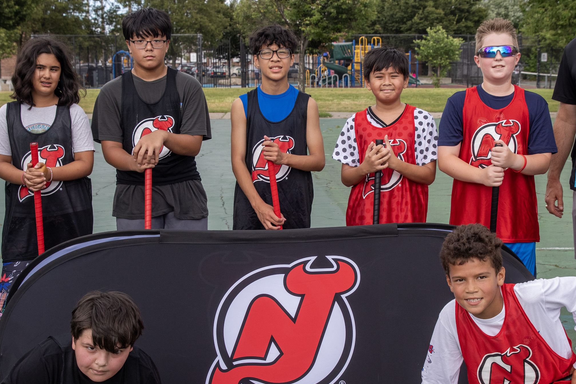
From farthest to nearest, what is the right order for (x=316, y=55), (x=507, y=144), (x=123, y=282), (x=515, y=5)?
(x=515, y=5) → (x=316, y=55) → (x=507, y=144) → (x=123, y=282)

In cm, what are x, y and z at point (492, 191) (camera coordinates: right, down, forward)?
(103, 0, 382)

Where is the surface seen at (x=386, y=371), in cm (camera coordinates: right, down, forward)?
(43, 79, 330)

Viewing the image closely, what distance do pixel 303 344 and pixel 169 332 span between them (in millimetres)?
575

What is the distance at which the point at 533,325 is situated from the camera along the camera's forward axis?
2.83 meters

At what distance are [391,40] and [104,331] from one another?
1516 inches

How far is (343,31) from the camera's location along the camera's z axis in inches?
1393

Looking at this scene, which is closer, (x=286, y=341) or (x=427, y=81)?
(x=286, y=341)

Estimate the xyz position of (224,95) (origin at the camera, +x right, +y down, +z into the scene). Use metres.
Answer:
(-2.52, -3.83, 31.12)

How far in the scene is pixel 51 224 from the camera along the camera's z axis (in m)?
3.96

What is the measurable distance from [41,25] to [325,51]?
16.0 meters

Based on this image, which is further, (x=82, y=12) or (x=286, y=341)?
(x=82, y=12)

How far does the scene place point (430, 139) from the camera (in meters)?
4.02

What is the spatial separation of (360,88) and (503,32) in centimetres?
3293

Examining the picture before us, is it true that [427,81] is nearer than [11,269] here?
No

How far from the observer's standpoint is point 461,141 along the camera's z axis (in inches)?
154

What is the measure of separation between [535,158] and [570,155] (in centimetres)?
77

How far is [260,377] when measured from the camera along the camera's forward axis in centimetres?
327

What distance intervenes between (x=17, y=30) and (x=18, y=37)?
775 cm

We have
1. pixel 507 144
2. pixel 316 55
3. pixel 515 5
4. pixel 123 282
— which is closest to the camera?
pixel 123 282

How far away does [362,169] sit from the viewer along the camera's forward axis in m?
3.86

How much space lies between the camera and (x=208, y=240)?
3.24 meters

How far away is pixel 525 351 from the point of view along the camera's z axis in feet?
9.28
